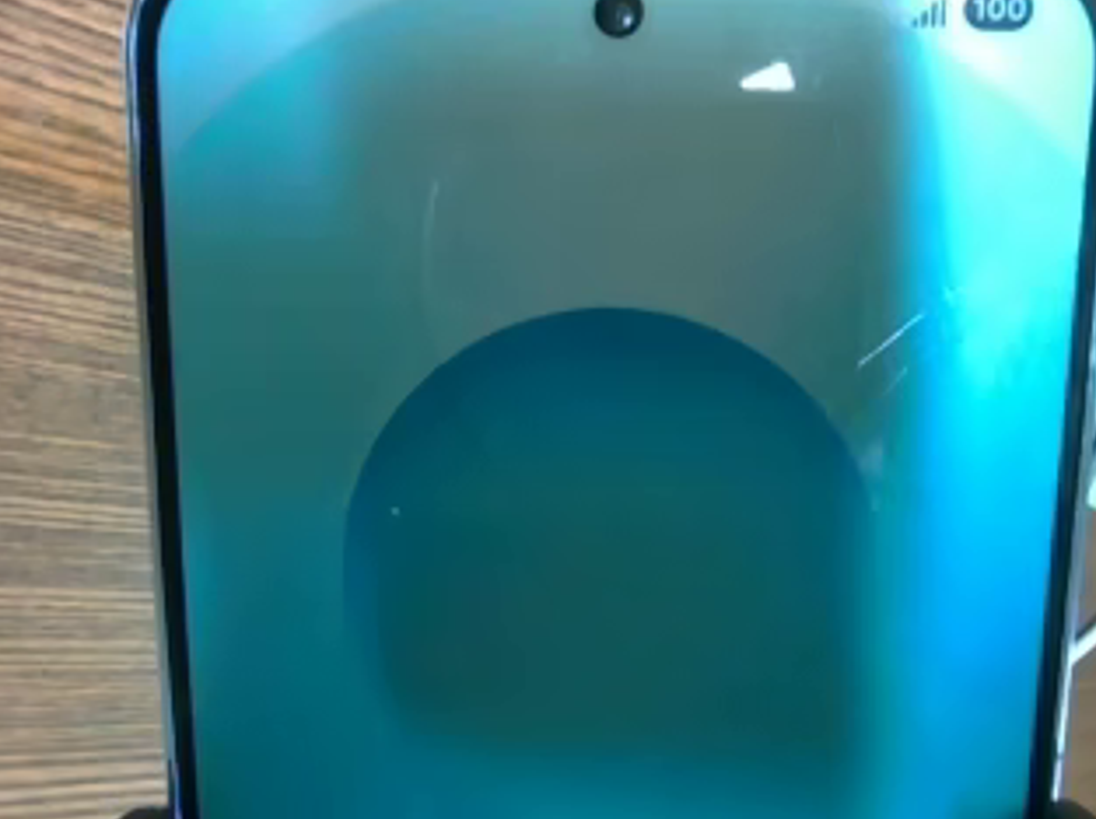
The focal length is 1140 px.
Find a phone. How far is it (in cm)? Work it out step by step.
Pixel: (628, 204)
Opposite edges: (155, 514), (1076, 514)
Apparent span = 1076 - 155 = 921 px
Real span ≈ 6.8 cm
Distance = focal length · real span / apparent span = 1140 · 6.8 / 921 = 8.4 cm
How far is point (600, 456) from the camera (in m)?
0.08
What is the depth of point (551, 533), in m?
0.09
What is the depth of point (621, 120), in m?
0.08
